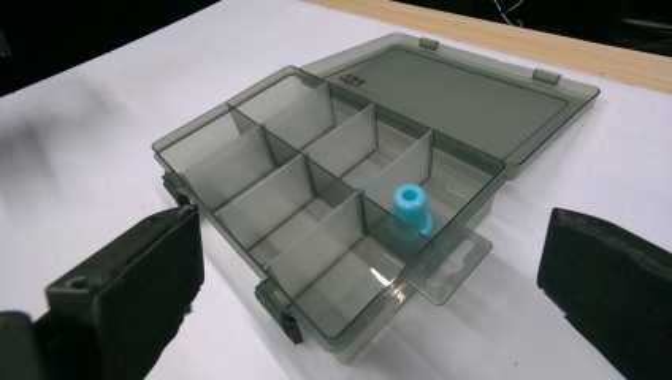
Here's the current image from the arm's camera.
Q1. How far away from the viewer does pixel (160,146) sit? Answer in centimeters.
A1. Pixel (160,146) appears at a camera distance of 24.3 cm.

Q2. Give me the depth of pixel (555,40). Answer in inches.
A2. The range from the camera to pixel (555,40) is 14.4 in.

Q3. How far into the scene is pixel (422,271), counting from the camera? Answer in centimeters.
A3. The camera is separated from pixel (422,271) by 15.5 cm.

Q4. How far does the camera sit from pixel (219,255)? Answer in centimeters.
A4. The z-distance from the camera to pixel (219,255) is 22.4 cm.

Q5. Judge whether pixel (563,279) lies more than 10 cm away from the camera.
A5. No.

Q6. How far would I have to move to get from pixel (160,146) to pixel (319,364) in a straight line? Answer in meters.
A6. Between pixel (160,146) and pixel (319,364), the distance is 0.181 m.

